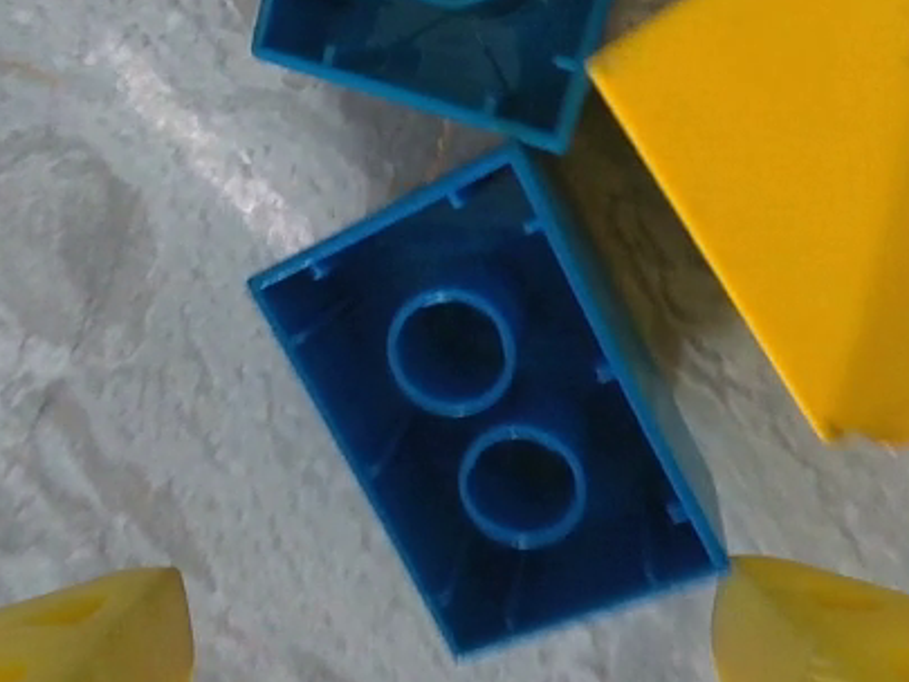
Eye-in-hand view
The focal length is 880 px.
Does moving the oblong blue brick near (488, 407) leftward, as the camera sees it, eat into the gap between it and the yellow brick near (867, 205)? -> no
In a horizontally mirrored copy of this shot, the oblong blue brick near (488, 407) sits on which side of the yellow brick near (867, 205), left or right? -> right
